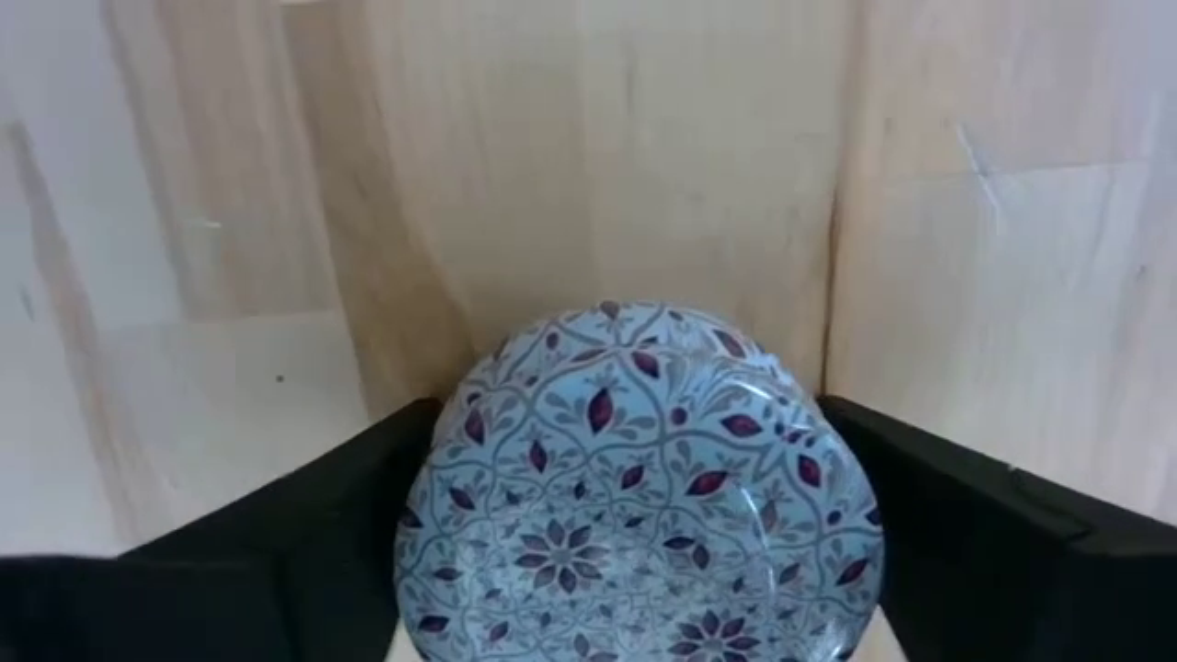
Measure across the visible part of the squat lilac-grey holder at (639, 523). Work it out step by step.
Actual size ≈ 5.6 cm
Edges: (416, 481), (867, 481)
Size in the image = 867 - 416 = 451 px
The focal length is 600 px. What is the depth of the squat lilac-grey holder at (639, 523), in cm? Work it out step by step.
Depth = focal length * actual size / size in the image = 600 * 5.6 / 451 = 7.5 cm
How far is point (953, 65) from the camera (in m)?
0.09
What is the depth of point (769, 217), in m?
0.09
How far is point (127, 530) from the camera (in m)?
0.11
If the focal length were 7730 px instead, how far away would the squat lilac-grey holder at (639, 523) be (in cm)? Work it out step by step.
Depth = focal length * actual size / size in the image = 7730 * 5.6 / 451 = 96.0 cm
